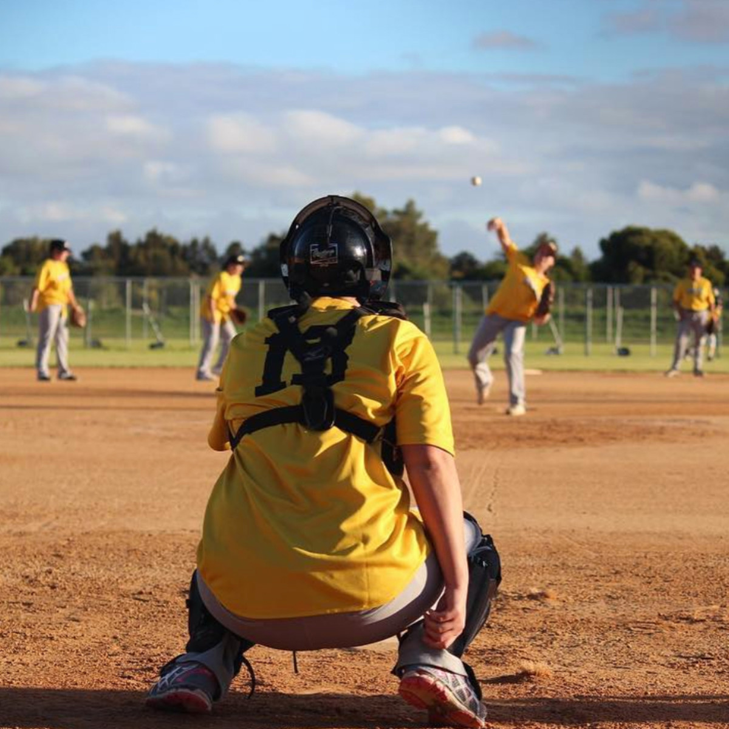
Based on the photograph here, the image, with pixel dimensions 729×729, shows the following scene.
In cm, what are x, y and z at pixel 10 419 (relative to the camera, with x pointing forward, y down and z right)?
(1524, 63, -403)

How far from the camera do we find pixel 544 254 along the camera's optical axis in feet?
52.5

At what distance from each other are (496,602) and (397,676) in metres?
1.93

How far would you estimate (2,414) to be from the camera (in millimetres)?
15922

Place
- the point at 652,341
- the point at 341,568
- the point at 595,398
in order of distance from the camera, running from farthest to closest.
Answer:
the point at 652,341, the point at 595,398, the point at 341,568

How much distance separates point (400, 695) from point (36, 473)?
6.99 metres

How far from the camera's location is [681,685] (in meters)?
4.82

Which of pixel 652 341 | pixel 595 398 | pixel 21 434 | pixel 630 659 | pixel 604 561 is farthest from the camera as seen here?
pixel 652 341

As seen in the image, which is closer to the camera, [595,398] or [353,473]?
[353,473]

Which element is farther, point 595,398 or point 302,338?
point 595,398

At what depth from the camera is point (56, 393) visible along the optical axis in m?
19.3

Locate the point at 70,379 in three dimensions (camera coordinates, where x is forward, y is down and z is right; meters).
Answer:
(22.27, 0.25, -4.89)

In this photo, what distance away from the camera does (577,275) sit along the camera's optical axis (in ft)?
205

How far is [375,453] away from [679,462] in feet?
27.4

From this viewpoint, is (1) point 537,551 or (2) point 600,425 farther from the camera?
(2) point 600,425

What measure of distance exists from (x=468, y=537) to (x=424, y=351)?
0.68 meters

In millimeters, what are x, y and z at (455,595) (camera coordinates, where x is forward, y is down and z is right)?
(3936, 677, 269)

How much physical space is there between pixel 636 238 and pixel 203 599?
5937 centimetres

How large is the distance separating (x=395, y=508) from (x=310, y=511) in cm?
25

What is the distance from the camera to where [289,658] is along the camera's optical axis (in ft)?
17.4

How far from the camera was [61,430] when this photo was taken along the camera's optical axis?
14.2m

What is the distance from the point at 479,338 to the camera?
16.3m

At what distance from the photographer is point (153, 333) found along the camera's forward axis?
42312 millimetres
